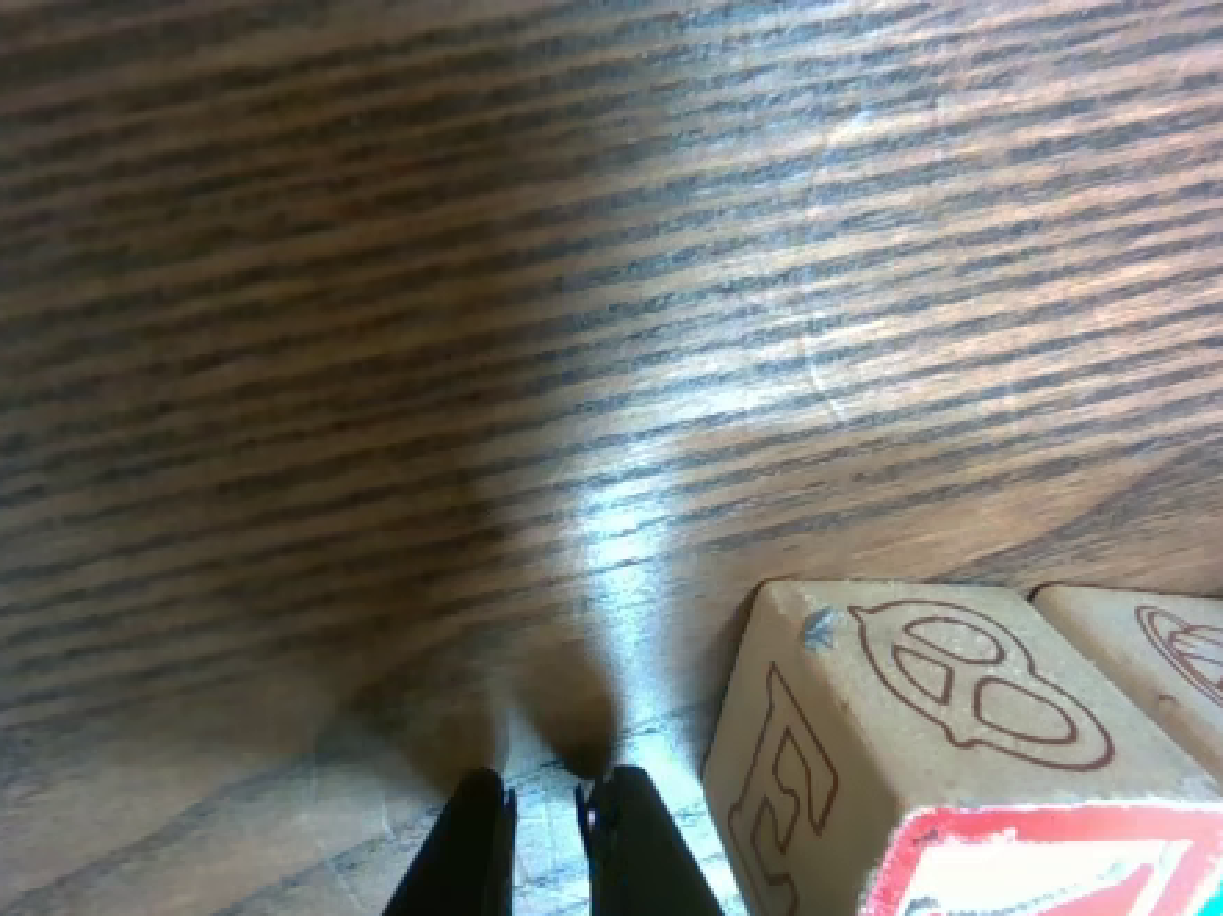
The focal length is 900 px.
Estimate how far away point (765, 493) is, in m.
0.085
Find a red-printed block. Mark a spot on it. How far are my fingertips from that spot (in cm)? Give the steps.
Where the fingertips would meet: pixel (534, 818), depth ≈ 9.5 cm
Red-printed block: pixel (972, 826), depth ≈ 6.6 cm
Ahead = object depth - fingertip depth = 6.6 - 9.5 = -2.9 cm
Right of the fingertips ≈ 3.3 cm
Down from the fingertips ≈ -1.0 cm
Distance = sqrt(ahead^2 + right^2 + down^2) = sqrt((-2.9)^2 + 3.3^2 + (-1.0)^2) = 4.5 cm
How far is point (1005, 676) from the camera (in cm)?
8.0
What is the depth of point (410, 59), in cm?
6.4
